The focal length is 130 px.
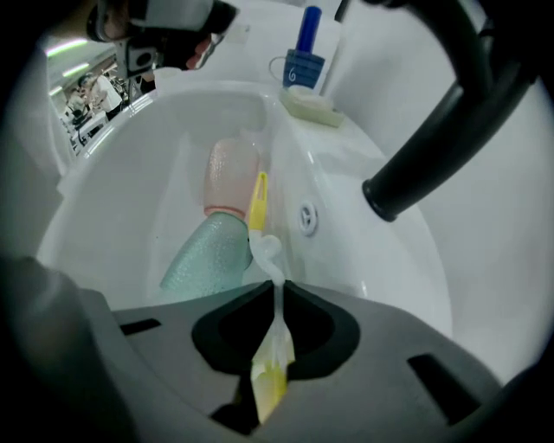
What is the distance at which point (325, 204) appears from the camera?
0.098 metres

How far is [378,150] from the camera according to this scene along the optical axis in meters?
0.152

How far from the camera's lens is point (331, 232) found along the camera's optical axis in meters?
0.093

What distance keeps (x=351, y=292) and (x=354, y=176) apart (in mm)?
101

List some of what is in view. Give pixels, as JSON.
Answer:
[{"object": "brush", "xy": [259, 202]}, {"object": "cup", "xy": [207, 252]}]

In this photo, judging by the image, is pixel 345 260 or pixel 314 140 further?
pixel 314 140

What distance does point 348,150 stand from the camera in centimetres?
13.4

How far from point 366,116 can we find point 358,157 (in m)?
0.154

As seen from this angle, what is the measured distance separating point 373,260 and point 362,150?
0.458 feet

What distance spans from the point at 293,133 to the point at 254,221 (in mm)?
116

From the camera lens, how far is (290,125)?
147 millimetres

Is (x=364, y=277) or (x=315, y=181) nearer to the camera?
(x=364, y=277)

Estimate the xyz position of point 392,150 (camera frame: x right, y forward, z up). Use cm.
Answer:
(17.7, 14.9, 10.6)

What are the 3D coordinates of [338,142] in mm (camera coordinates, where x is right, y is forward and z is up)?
(75, 139, 95)

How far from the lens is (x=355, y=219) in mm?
92

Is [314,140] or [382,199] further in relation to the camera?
[314,140]

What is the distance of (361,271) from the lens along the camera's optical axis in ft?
0.249

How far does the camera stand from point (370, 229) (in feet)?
0.293
